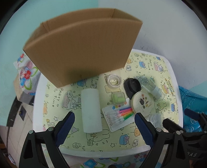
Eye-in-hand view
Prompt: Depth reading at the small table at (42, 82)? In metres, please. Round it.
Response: 0.21

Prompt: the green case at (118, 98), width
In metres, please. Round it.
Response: 0.03

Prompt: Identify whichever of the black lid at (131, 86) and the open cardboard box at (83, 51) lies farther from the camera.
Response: black lid

